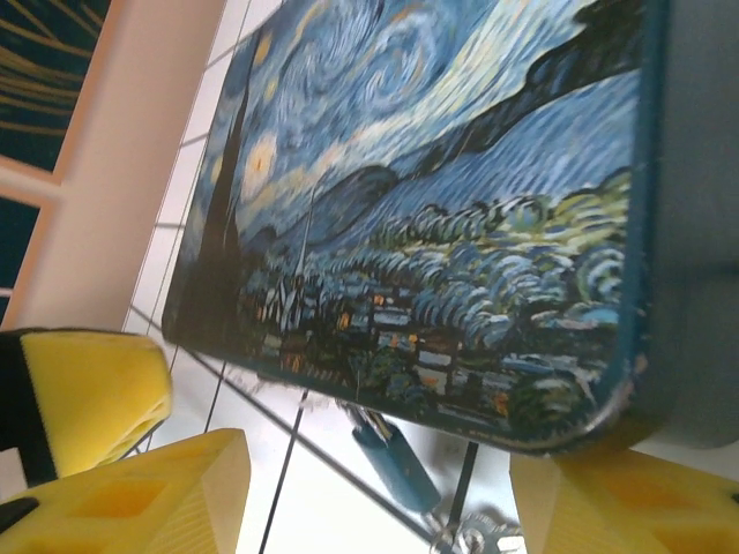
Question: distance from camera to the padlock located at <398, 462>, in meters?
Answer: about 0.134 m

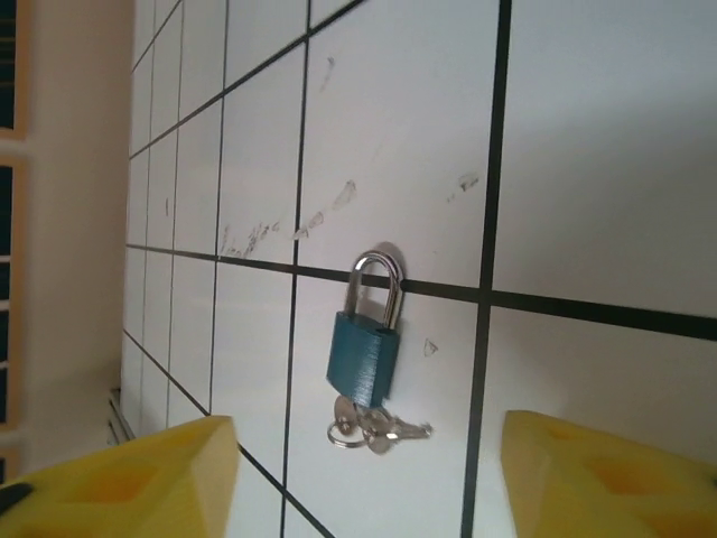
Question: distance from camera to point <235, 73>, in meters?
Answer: about 0.252 m

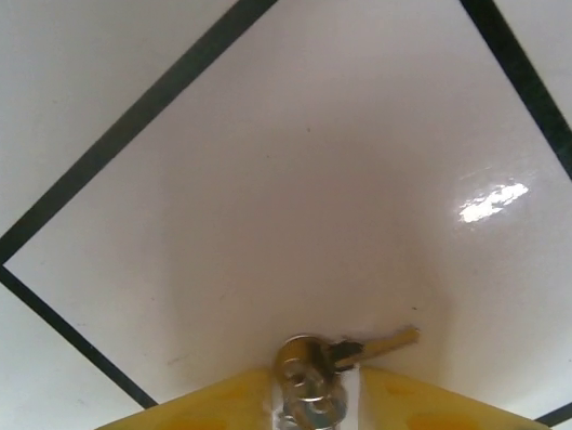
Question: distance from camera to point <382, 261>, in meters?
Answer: about 0.079 m

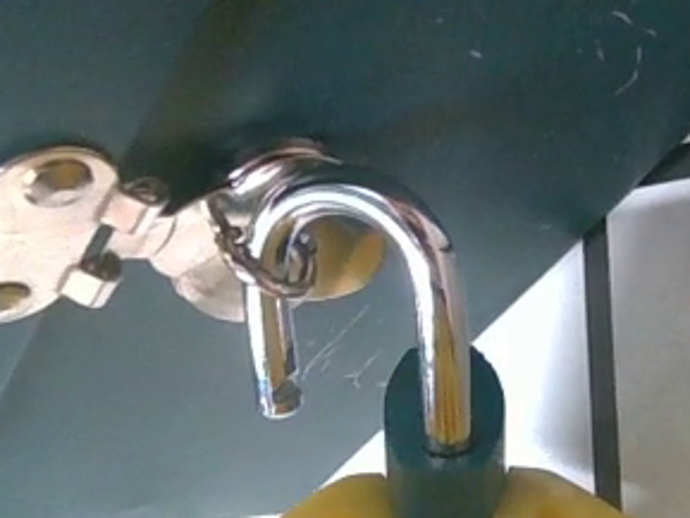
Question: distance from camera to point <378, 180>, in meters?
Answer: about 0.073 m

